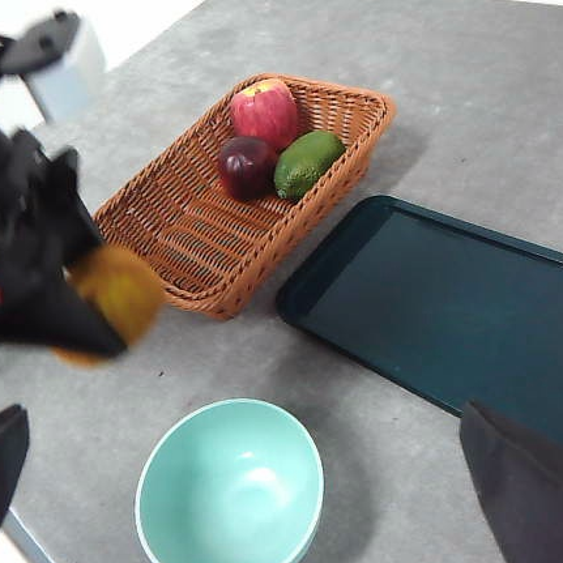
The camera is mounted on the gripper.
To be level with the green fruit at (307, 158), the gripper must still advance 44.2 cm.
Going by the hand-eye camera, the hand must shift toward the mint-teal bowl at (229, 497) down.
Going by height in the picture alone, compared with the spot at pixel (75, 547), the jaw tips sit higher.
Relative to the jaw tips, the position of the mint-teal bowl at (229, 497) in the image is lower.
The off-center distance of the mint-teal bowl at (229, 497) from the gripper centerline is 1.1 cm to the left.
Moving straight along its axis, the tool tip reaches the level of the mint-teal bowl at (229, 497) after 22.5 cm.
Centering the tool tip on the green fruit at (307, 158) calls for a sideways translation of 5.8 cm to the right.
